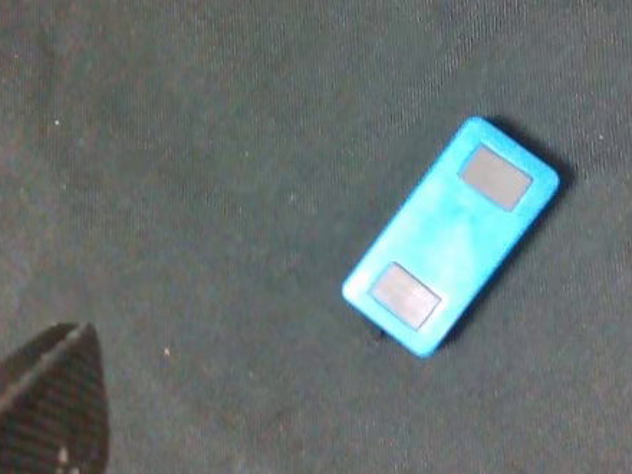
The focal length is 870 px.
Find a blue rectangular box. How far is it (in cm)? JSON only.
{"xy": [453, 233], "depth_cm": 41.4}
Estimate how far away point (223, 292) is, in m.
0.457
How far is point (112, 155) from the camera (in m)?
0.472
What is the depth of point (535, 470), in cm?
42.5
